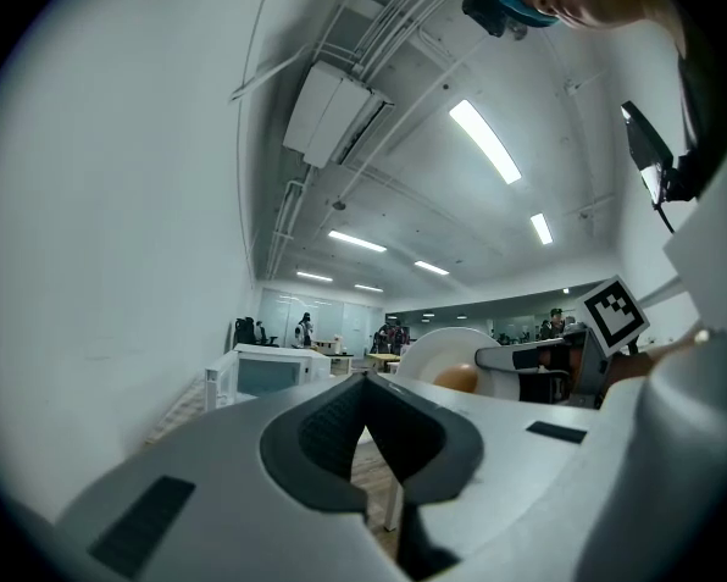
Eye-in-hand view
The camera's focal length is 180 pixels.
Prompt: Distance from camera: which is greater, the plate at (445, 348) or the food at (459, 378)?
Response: the plate

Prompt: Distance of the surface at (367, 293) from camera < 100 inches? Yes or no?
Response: no

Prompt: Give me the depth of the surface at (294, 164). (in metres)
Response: 2.356 metres

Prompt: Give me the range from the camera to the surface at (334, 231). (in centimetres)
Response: 308.7 centimetres

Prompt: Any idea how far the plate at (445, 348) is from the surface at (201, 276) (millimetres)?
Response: 1331 millimetres

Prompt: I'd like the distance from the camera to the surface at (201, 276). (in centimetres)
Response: 92.7 centimetres

